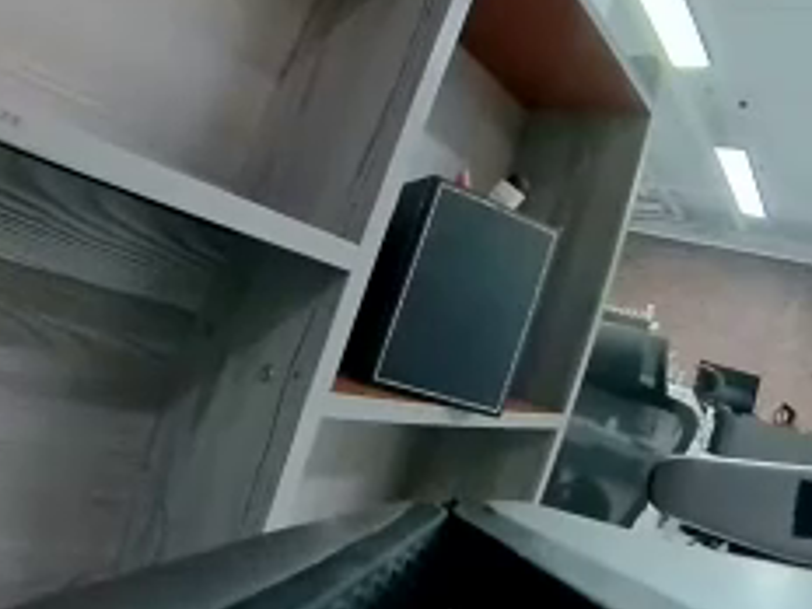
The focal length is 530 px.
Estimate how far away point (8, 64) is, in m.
0.206
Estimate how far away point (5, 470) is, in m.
0.227
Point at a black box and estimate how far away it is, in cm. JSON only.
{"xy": [453, 292], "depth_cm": 28.4}
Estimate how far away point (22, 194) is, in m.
0.211
